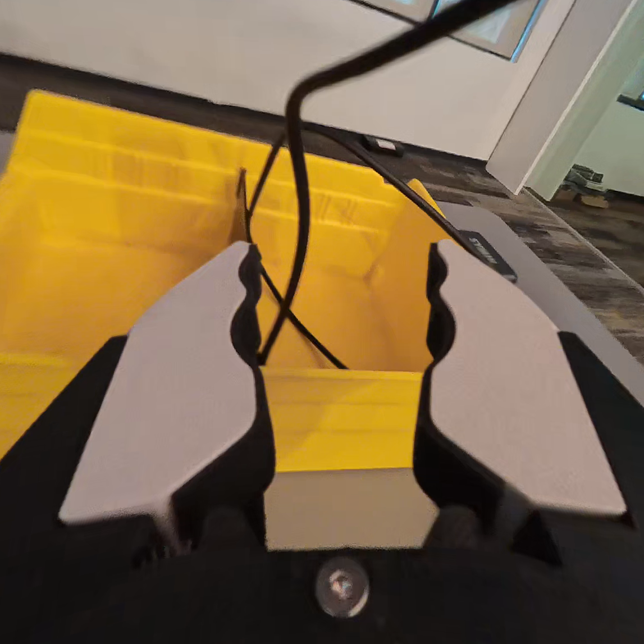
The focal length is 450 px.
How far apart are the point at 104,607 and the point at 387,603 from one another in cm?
3.0

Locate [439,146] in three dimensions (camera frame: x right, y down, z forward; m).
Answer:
(0.868, -1.292, 3.109)

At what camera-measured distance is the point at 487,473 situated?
0.223ft

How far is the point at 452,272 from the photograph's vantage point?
109mm

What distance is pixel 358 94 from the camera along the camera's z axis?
8.740ft

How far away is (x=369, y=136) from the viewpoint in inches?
112.50

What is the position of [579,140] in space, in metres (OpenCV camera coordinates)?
(1.838, -1.304, 2.974)

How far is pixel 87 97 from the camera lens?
2134 mm

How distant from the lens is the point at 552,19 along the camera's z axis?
262.4cm

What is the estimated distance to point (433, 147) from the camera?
10.146ft

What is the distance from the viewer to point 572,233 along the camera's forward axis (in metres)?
2.884

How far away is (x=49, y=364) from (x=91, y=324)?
14.7 cm

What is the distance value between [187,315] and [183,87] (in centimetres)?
273.3

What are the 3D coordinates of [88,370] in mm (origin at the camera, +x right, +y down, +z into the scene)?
(-43, 8, 88)

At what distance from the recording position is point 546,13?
8.490 feet
